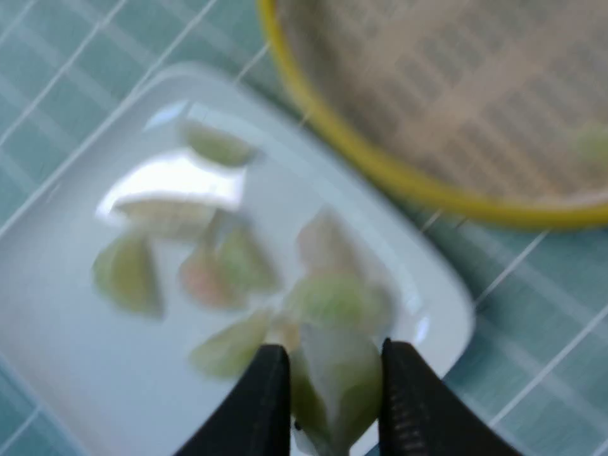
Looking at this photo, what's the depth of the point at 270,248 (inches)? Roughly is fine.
The camera is 13 in from the point at 270,248.

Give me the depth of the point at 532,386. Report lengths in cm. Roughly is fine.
It's about 30 cm away.

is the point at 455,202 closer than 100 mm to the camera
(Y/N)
N.

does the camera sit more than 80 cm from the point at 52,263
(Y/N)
N.

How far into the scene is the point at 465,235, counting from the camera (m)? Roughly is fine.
About 0.31 m.

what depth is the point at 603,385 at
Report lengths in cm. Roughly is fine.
I'd estimate 29 cm.

